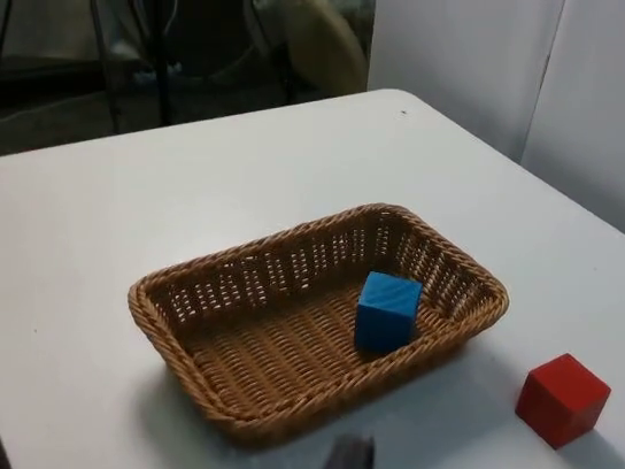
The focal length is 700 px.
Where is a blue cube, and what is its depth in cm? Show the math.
Position in the image: (388, 298)
Endpoints: (358, 309), (414, 319)
Size in the image = sqrt((414 - 358)^2 + (319 - 309)^2) = 57 px
Real size: about 4.9 cm
Depth = focal length * real size / size in the image = 700 * 4.9 / 57 = 60.2 cm
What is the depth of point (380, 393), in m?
0.606
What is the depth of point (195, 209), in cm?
79.7
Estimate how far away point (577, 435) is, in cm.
58.6
